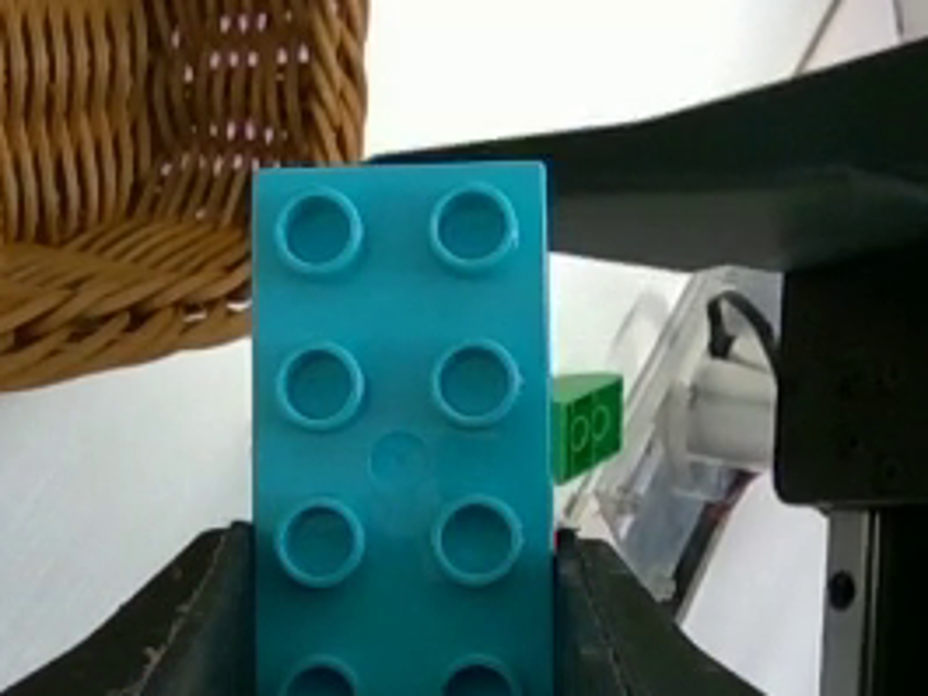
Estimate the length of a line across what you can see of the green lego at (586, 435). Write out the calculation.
Physical span: about 3.6 cm
Edge pixels: (586, 375), (586, 470)
Apparent span = 470 - 375 = 95 px
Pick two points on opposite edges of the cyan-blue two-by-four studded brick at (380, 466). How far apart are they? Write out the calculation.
Physical span: about 3.0 cm
Edge pixels: (257, 469), (547, 464)
Apparent span = sqrt((547 - 257)^2 + (469 - 464)^2) = 290 px
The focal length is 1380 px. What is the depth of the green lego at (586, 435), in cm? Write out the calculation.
Distance = focal length * physical span / apparent span = 1380 * 3.6 / 95 = 52.3 cm
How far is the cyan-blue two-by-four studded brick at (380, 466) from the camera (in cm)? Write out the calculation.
Distance = focal length * physical span / apparent span = 1380 * 3.0 / 290 = 14.3 cm
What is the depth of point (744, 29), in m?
0.627
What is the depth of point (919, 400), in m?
0.198
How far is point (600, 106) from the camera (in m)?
0.524
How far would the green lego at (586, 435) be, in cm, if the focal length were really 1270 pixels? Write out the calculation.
Distance = focal length * physical span / apparent span = 1270 * 3.6 / 95 = 48.1 cm
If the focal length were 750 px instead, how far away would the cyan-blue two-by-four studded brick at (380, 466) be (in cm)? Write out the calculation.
Distance = focal length * physical span / apparent span = 750 * 3.0 / 290 = 7.8 cm
